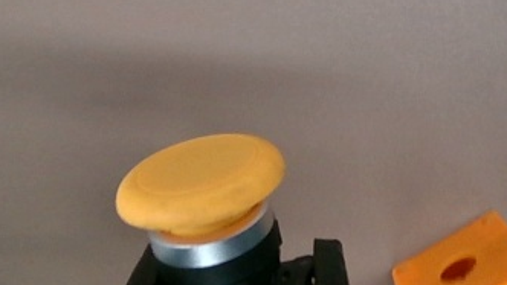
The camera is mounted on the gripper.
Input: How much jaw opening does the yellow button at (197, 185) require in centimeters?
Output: approx. 3.9 centimeters
